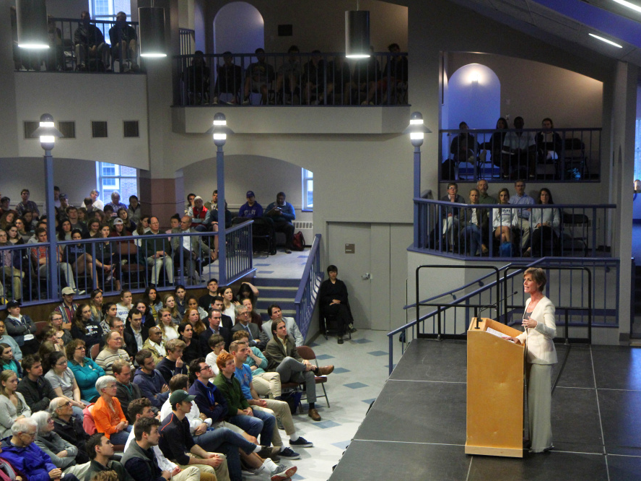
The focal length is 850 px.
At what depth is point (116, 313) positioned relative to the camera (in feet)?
32.9

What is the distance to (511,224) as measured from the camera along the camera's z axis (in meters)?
11.3

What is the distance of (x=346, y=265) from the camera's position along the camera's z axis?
582 inches

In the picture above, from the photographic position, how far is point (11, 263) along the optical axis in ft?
34.0

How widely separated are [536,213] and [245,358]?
5.21m

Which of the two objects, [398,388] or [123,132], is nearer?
[398,388]

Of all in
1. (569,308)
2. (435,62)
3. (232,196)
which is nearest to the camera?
(569,308)

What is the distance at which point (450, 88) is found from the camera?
55.7ft

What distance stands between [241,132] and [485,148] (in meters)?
4.06

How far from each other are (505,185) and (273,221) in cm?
453

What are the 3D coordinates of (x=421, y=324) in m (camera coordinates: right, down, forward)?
(1.48, 1.24, 12.44)

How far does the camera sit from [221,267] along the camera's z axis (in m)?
12.3

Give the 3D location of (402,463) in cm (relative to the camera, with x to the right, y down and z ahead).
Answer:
(60, 163, 618)

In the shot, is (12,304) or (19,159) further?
(19,159)

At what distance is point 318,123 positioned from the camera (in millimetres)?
14000

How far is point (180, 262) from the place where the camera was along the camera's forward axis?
11909mm

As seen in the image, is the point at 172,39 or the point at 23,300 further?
the point at 172,39

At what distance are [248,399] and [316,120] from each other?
6.31 m

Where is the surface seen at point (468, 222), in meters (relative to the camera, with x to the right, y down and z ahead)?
(2.05, -0.25, 11.68)

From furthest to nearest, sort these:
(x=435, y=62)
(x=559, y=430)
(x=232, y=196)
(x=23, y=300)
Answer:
1. (x=232, y=196)
2. (x=435, y=62)
3. (x=23, y=300)
4. (x=559, y=430)

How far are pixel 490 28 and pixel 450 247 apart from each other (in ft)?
13.0

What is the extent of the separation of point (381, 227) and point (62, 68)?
5963mm

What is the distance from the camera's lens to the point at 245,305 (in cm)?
1087
